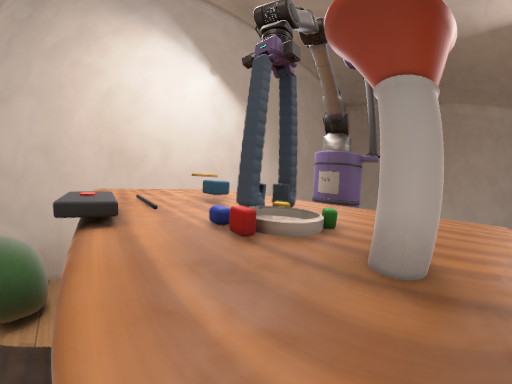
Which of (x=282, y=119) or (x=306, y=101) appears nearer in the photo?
(x=282, y=119)

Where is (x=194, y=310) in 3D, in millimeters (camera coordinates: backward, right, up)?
(-71, -27, -51)

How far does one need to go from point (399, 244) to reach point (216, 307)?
0.369ft

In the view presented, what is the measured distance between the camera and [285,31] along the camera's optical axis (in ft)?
0.981

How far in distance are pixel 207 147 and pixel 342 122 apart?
4.290 ft

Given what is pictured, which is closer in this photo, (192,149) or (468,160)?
(192,149)

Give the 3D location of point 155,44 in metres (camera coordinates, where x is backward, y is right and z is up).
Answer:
(-1.278, -0.931, 1.367)

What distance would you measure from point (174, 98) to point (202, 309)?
186.2 centimetres

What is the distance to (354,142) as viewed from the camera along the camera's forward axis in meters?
4.415

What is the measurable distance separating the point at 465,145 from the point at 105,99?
5.875 meters

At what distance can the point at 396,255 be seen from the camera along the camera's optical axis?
0.099 metres

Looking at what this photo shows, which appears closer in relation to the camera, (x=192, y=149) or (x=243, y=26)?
(x=192, y=149)

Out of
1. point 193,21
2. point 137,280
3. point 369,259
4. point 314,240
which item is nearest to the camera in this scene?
point 137,280

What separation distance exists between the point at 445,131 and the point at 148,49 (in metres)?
5.373

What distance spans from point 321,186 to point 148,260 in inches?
39.30

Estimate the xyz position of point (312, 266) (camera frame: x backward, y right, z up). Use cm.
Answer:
(-12.6, 3.9, -5.2)

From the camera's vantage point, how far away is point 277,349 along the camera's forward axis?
0.052m

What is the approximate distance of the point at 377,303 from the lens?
0.245 feet

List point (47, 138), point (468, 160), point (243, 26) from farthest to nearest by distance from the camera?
1. point (468, 160)
2. point (243, 26)
3. point (47, 138)

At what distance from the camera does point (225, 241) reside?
17.2cm

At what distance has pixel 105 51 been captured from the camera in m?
0.978

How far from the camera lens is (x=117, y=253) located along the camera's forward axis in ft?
0.365

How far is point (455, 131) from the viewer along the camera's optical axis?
2.532 meters
